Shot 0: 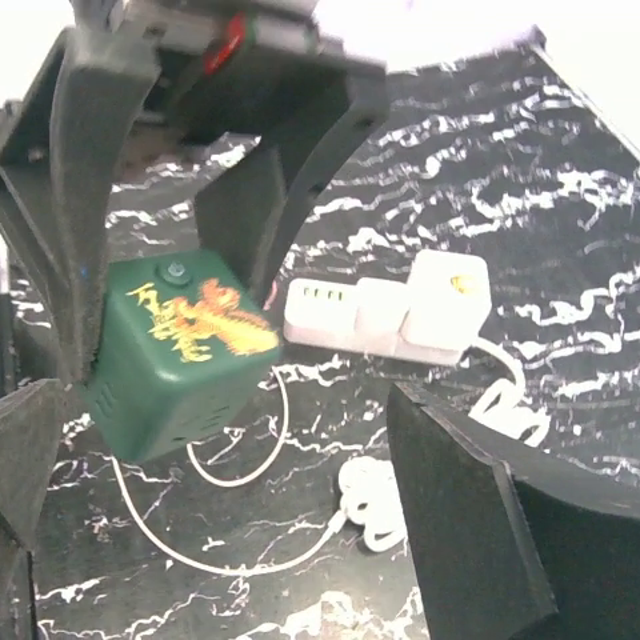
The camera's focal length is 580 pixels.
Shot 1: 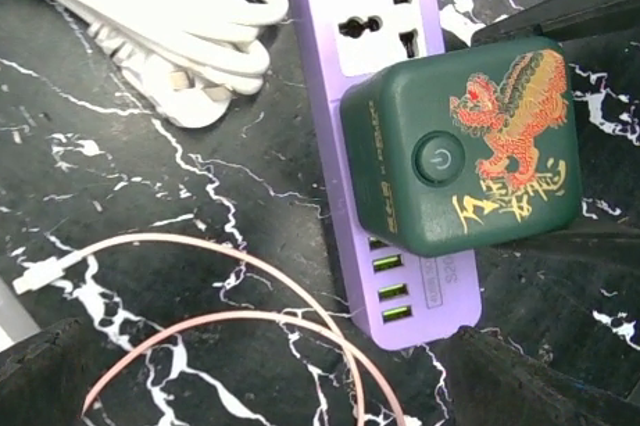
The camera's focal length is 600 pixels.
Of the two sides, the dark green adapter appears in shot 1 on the right.
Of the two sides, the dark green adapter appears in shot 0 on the left.
